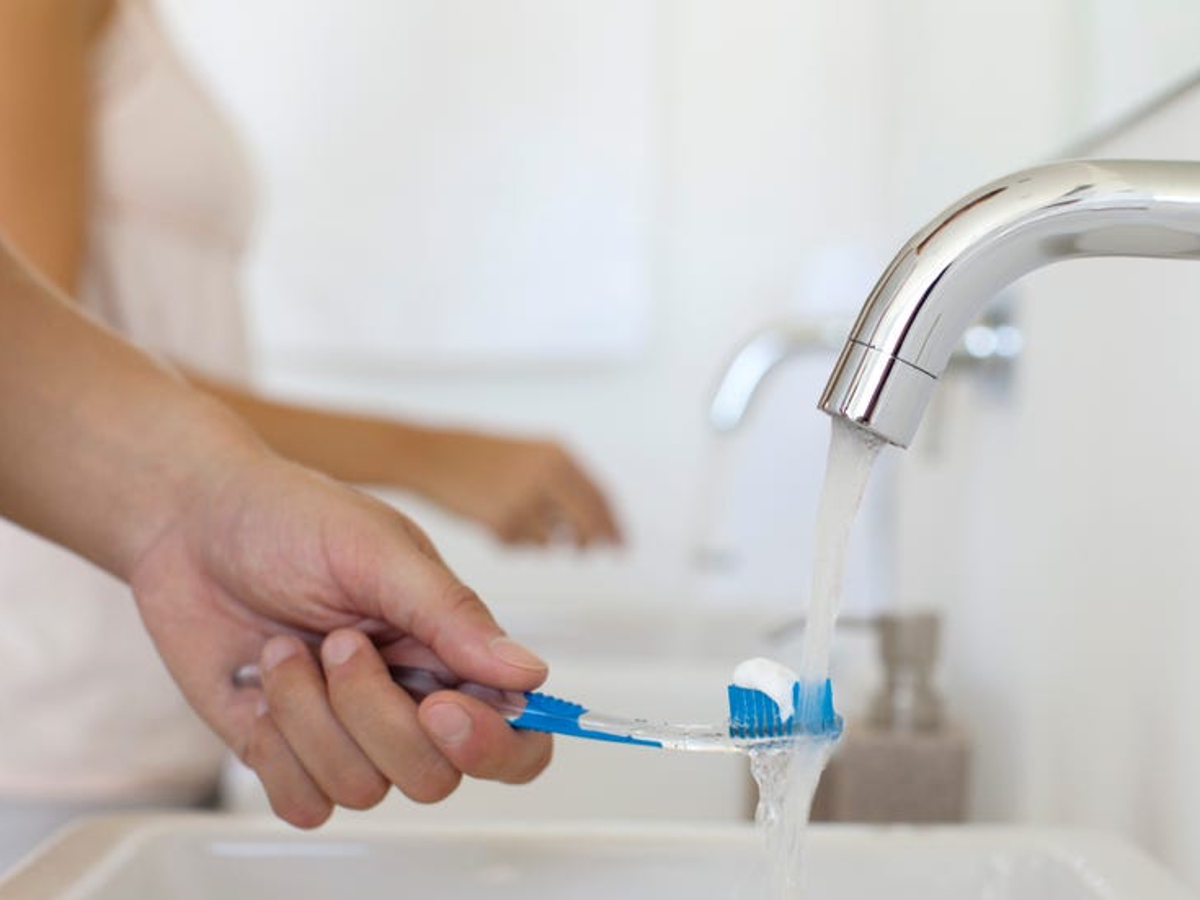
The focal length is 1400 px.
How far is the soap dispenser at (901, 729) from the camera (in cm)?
68.7
